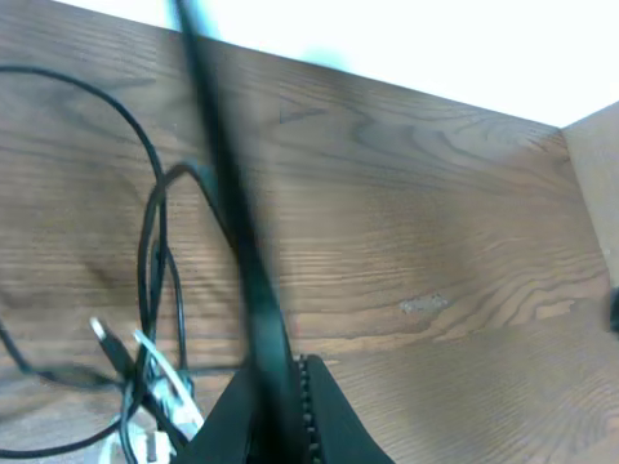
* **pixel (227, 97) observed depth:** 43.2 cm
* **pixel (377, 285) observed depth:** 47.3 cm
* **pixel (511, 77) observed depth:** 64.4 cm
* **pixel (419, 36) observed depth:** 51.1 cm
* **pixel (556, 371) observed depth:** 61.4 cm
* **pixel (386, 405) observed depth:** 43.4 cm
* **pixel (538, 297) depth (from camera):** 64.5 cm
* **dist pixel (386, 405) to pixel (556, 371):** 32.7 cm
